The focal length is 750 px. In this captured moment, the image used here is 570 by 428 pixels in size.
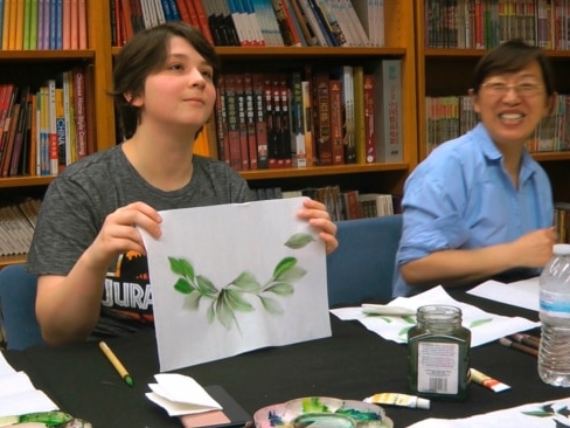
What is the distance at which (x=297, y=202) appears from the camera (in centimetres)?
118

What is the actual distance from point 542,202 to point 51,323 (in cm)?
121

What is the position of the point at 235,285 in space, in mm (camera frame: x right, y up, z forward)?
(-75, -108, 1129)

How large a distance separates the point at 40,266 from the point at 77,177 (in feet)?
0.66

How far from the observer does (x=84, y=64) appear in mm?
2335

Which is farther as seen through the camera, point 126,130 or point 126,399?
point 126,130

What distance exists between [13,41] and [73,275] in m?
1.28

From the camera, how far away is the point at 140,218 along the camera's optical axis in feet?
3.45

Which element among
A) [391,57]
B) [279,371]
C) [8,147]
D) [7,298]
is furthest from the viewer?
[391,57]

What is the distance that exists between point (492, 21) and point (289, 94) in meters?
0.93

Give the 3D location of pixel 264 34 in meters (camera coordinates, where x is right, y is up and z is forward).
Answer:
(-0.07, 0.60, 2.51)

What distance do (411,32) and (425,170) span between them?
1062 mm

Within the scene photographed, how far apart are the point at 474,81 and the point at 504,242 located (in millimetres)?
406

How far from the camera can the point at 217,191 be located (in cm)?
159

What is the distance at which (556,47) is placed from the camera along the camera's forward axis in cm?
307

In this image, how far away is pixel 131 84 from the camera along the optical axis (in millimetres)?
1531

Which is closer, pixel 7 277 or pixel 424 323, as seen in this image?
pixel 424 323

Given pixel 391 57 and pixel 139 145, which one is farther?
pixel 391 57

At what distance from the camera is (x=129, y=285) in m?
1.33

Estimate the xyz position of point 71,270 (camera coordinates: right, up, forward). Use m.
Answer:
(-0.35, -0.09, 1.22)

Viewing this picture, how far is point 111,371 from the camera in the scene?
1.05 m

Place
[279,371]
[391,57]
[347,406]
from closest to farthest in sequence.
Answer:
[347,406] < [279,371] < [391,57]

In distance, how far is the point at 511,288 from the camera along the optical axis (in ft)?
4.92
